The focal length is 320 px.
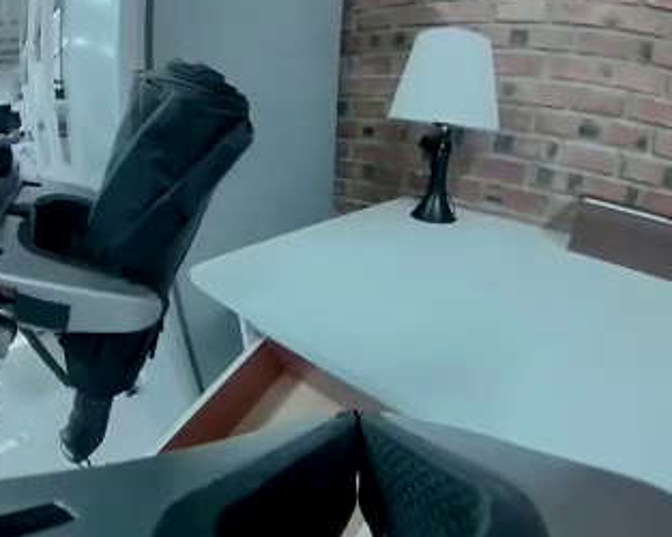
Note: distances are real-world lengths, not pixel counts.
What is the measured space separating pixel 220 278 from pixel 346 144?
645mm

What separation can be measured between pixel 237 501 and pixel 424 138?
25.63 inches

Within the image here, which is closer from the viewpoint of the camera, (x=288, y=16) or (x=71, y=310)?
(x=71, y=310)

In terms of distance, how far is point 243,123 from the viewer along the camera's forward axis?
14.5cm

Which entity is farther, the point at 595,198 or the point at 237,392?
the point at 595,198

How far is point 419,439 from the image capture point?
8.5cm

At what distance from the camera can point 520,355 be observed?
0.885 ft

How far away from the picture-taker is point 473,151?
2.236 ft

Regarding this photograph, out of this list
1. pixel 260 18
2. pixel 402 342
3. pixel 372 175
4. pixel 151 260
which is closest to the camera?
pixel 151 260

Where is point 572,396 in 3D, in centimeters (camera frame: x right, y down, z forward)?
(19.2, 10.7, 21.9)

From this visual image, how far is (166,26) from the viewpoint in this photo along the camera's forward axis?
1.361ft

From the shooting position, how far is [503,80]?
58.2 cm

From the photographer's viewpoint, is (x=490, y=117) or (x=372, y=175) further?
(x=372, y=175)

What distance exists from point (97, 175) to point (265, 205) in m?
0.362

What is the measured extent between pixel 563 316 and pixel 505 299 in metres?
0.071

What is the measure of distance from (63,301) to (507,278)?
0.463 meters

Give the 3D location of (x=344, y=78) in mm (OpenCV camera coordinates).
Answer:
(18, -531, 830)

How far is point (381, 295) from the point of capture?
0.372 m

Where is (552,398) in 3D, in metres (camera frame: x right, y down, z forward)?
(0.172, 0.106, 0.219)

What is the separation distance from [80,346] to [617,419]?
381 millimetres

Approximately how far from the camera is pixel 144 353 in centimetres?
18.9

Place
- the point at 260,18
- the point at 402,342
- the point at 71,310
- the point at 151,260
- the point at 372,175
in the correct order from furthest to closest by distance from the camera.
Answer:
the point at 372,175 → the point at 260,18 → the point at 402,342 → the point at 151,260 → the point at 71,310

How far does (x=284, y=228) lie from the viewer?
78.9 centimetres
